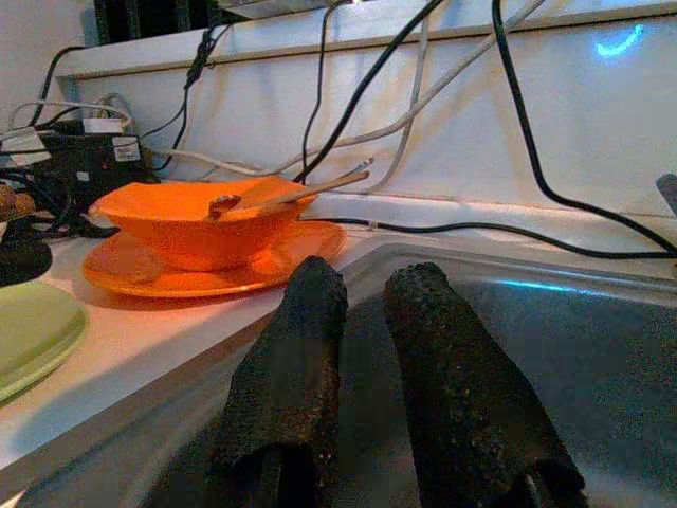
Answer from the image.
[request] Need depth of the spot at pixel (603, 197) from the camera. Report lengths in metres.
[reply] 0.383m
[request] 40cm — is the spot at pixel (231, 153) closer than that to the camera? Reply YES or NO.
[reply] NO
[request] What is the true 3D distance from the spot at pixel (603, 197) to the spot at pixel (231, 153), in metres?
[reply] 0.441m
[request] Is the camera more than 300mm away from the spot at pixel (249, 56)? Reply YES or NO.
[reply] YES
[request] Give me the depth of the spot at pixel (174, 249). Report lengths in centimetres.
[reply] 32.0cm
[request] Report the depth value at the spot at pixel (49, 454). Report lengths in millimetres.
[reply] 164mm
